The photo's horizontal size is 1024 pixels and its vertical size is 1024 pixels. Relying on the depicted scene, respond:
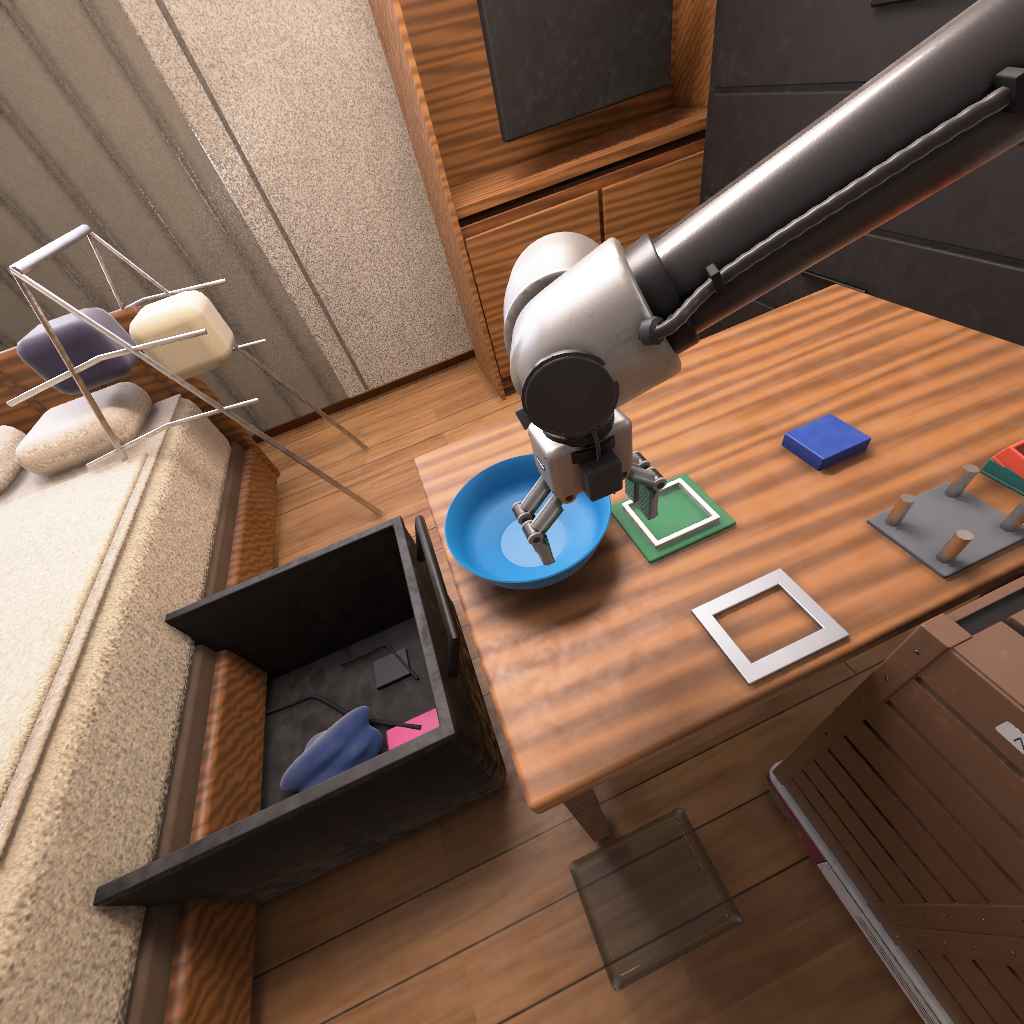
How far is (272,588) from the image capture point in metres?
1.255

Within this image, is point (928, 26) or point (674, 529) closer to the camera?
point (674, 529)

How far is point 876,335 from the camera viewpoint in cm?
88.1

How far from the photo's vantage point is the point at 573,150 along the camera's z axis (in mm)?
2022

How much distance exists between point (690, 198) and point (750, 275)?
2429mm

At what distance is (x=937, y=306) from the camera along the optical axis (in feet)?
4.102

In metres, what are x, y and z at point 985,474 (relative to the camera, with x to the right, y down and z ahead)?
(0.681, -0.054, 0.621)

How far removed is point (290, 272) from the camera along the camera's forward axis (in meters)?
2.140

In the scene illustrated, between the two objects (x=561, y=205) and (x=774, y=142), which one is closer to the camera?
(x=774, y=142)

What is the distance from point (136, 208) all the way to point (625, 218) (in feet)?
6.970

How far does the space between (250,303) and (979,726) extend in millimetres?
2797

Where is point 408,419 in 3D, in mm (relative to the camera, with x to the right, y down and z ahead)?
(-604, -540, 2517)

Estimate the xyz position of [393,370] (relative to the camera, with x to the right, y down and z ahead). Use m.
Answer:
(-0.724, -0.864, 2.635)

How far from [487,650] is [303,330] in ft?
7.730

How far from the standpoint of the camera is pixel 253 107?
174.4 centimetres

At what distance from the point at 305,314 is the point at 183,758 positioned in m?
2.067

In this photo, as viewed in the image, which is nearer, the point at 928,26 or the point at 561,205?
the point at 928,26

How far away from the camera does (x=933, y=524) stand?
583mm

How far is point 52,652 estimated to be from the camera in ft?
3.109

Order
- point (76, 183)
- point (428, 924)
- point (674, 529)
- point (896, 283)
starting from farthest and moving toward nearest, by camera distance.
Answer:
1. point (76, 183)
2. point (896, 283)
3. point (428, 924)
4. point (674, 529)

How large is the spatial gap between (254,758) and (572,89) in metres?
2.603

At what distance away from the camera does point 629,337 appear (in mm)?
210

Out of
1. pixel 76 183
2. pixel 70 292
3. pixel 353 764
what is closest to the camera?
pixel 353 764
